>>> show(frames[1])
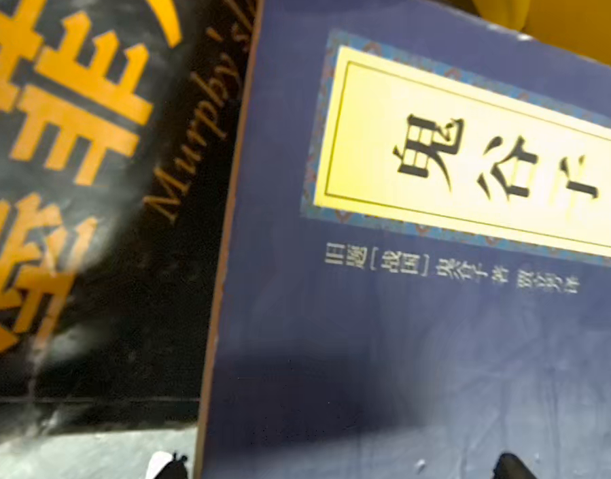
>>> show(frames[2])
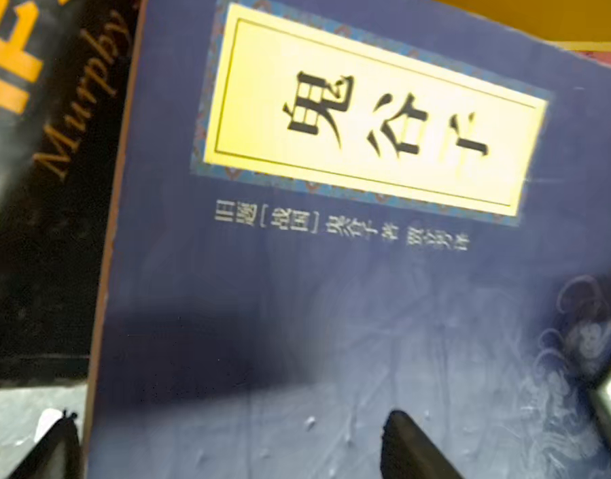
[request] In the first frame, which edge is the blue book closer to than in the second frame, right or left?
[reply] right
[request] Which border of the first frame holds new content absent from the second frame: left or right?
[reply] left
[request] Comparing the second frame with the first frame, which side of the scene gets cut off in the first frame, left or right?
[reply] right
